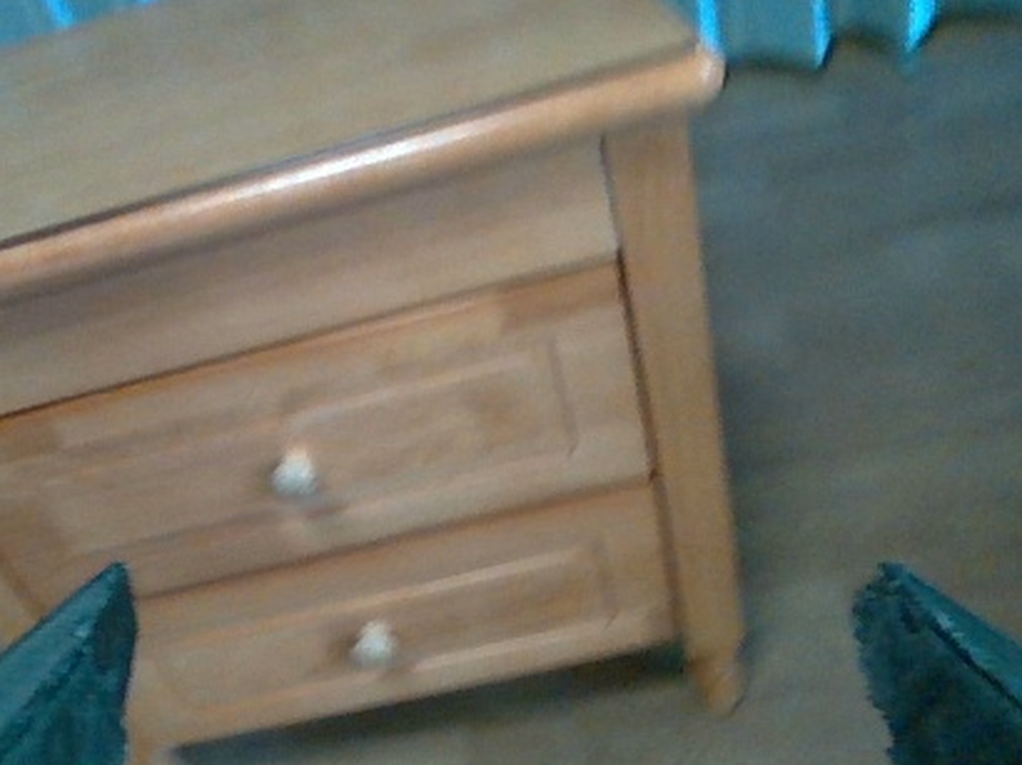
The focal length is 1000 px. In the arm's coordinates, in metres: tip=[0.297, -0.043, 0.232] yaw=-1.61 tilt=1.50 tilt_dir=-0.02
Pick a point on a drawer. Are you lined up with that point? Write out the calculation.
Drawer: at (442, 414)
Where the gripper would land if it went straight down: below the picture
Offset right in the picture ≈ -0.066 m
Offset up in the picture ≈ 0.341 m
Picture right, in the arm's axes = (cos(yaw), sin(yaw)) = (cos(-1.61), sin(-1.61)) = (-0.039, -0.999)
Picture up, in the arm's axes = (-sin(yaw), cos(yaw)) = (0.999, -0.039)
Move = offset right · picture right + offset up · picture up = -0.066 · (-0.039, -0.999) + 0.341 · (0.999, -0.039) = (0.343, 0.053) m
New position = tip + move = (0.297, -0.043) + (0.343, 0.053) = (0.640, 0.010) m
Distance to move = √(0.343² + 0.053²) = 0.347 m
Lined up (within 0.02 m)? 0.347 ≥ 0.02, so no
